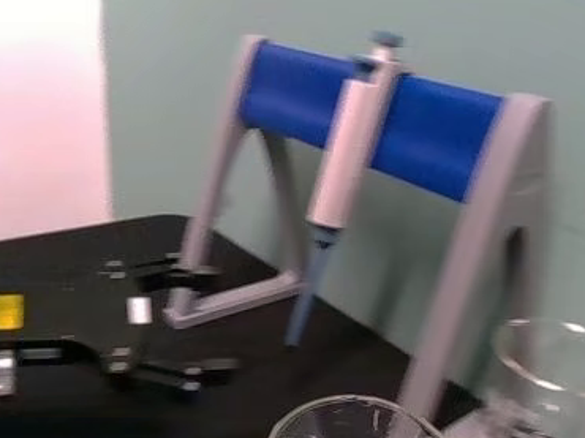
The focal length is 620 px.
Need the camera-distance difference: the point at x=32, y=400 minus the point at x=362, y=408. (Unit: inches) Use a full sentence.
From the viewpoint, the point at x=32, y=400 is farther than the point at x=362, y=408 by approximately 12.5 in.
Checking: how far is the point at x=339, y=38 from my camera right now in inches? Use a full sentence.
The camera depth at the point at x=339, y=38 is 23.9 in.
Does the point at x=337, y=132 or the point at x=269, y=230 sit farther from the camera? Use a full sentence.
Of the point at x=337, y=132 and the point at x=269, y=230, the one farther from the camera is the point at x=269, y=230.
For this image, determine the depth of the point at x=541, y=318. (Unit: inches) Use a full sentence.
From the viewpoint of this photo, the point at x=541, y=318 is 18.7 in away.
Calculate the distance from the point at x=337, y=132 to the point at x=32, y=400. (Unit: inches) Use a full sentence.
A straight line from the point at x=337, y=132 to the point at x=32, y=400 would be 12.3 in long.
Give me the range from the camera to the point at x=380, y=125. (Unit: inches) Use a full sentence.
The point at x=380, y=125 has a depth from the camera of 17.1 in.
